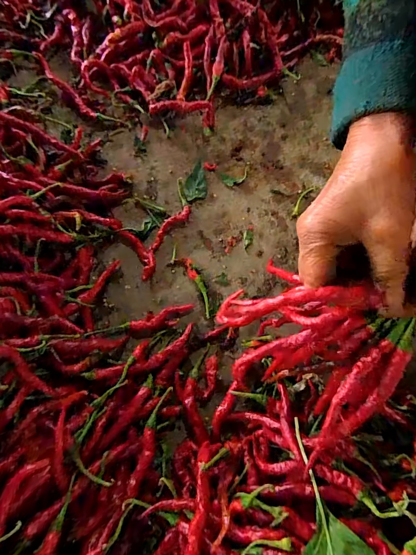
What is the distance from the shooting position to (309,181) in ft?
1.430

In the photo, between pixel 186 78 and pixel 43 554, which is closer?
pixel 43 554

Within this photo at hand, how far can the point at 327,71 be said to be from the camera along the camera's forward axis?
1.520 feet

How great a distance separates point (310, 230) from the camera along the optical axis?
221 mm

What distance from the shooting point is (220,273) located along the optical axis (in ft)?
1.368

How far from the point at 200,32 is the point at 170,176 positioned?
0.200 metres

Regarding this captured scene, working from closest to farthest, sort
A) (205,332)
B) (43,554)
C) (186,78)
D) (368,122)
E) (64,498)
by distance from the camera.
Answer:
(368,122) → (43,554) → (64,498) → (205,332) → (186,78)

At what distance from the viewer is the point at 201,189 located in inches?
17.26

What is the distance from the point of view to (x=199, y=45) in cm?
45.0

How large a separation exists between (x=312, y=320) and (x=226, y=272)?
15.8cm

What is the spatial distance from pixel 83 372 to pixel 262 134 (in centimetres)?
38.3

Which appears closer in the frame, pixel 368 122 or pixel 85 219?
pixel 368 122

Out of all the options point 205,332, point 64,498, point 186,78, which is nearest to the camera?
point 64,498

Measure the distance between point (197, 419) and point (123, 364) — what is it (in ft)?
0.342

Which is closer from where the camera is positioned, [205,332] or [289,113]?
[205,332]

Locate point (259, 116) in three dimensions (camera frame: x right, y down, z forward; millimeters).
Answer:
(72, -225, 457)

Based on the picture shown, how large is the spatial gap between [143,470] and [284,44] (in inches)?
22.55

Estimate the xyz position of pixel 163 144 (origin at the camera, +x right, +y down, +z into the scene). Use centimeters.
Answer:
(-6.1, -18.4, 45.2)

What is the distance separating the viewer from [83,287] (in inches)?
15.82

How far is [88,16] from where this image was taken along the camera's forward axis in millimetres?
485

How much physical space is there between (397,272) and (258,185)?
0.847ft

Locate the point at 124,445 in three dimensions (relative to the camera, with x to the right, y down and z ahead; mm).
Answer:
(-89, 179, 349)

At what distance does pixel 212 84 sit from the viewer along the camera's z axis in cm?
43.6
